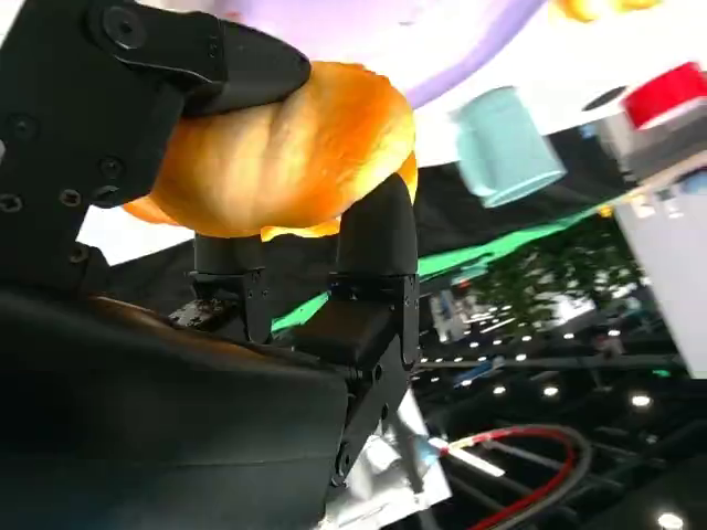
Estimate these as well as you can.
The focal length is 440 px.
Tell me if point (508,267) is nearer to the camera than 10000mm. Yes.
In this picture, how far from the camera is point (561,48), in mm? It's about 375mm away.
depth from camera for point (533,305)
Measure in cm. Maybe 401.9cm.
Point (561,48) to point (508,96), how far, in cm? It's about 5.7cm.
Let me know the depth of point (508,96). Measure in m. Approximately 0.407m.
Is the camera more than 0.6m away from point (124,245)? No.
